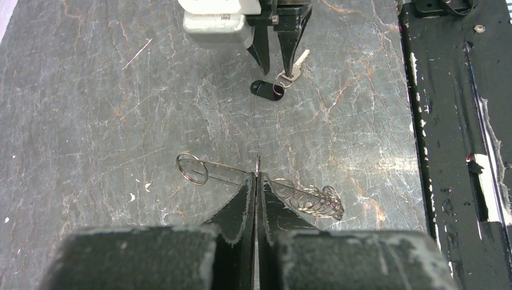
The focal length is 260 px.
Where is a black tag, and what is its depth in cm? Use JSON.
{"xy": [265, 90], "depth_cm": 34.7}
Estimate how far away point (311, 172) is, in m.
0.306
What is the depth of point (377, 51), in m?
0.335
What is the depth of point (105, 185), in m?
0.357
